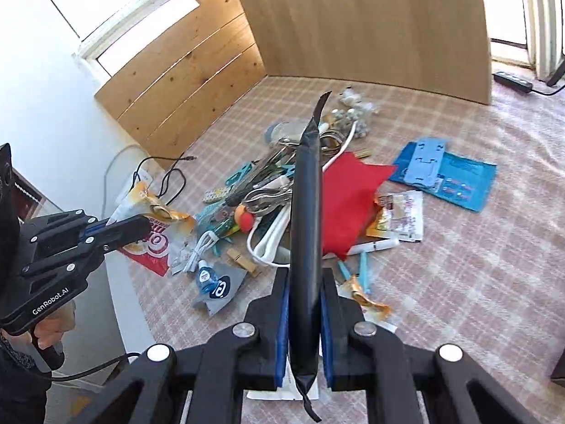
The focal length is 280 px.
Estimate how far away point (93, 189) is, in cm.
56.4
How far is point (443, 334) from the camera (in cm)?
20.0
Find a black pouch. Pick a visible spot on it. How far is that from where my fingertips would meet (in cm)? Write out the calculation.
Where the fingertips would meet: at (307, 279), depth ~ 12.9 cm
Black pouch: at (306, 208), depth ~ 10.9 cm
Forward = object depth - fingertip depth = 10.9 - 12.9 = -2.0 cm
Right of the fingertips ~ 0.0 cm
Down from the fingertips ~ -3.4 cm
Straight-line distance = sqrt(forward**2 + right**2 + down**2) = sqrt((-2.0)**2 + 0.0**2 + (-3.4)**2) = 3.9 cm
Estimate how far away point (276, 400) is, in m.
0.224
